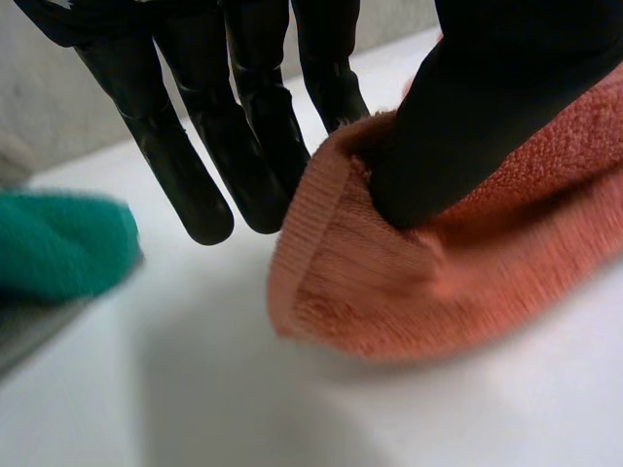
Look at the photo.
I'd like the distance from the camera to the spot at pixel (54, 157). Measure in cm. 51.1 centimetres
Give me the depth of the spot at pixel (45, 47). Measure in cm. 47.0 centimetres
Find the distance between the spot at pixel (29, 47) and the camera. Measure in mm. 461 millimetres
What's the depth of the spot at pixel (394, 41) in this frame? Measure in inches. 30.0 inches
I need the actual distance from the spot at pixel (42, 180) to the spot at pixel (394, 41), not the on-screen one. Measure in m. 0.664 metres
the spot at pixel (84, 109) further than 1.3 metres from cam No
